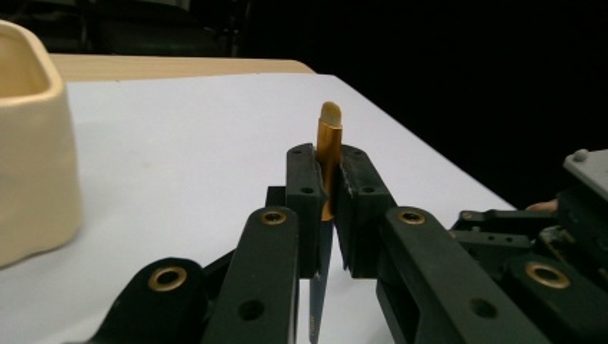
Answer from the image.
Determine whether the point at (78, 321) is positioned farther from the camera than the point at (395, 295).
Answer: yes
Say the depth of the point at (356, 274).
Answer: 8.6 cm
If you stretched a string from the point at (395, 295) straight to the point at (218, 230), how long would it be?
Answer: 20.0 cm
